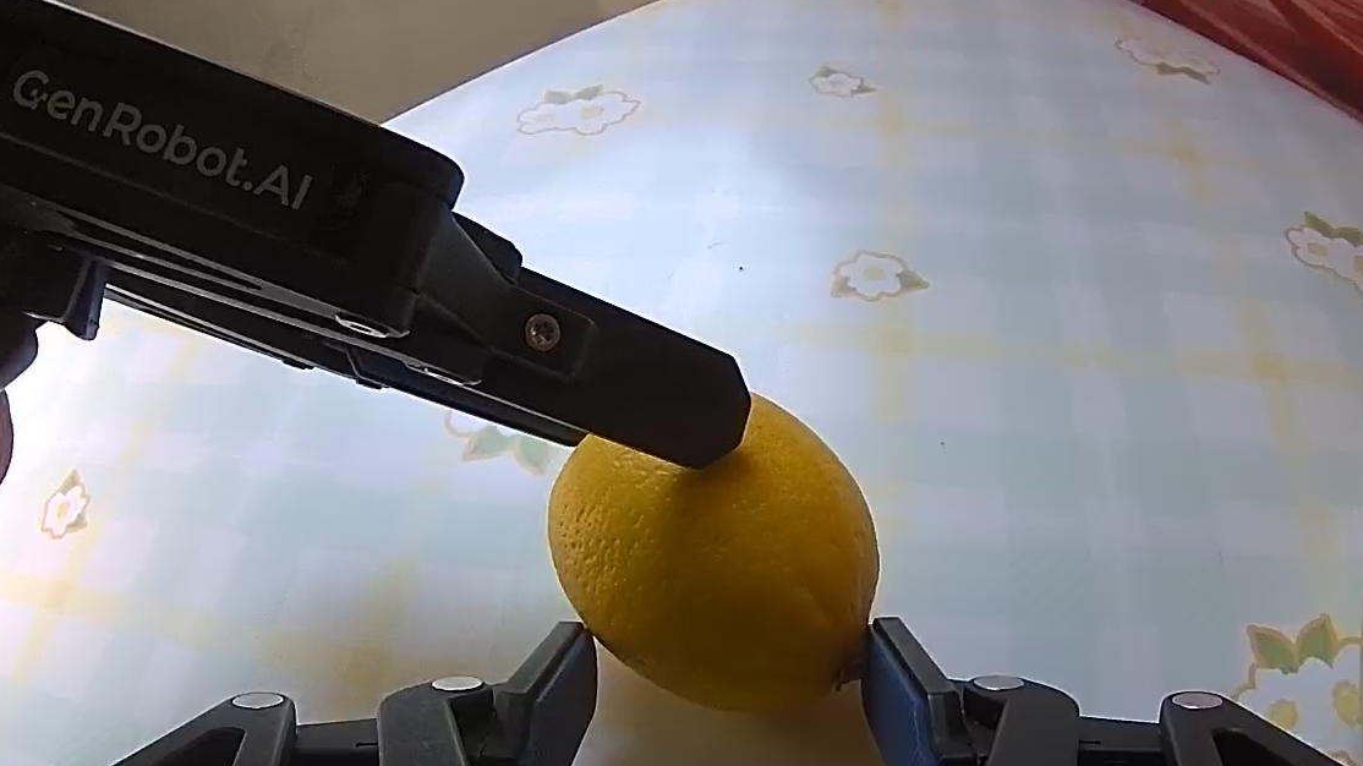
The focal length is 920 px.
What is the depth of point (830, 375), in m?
0.23
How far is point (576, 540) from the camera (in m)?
0.14
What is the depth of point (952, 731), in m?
0.10
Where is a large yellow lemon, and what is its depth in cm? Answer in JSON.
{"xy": [733, 581], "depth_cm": 12.6}
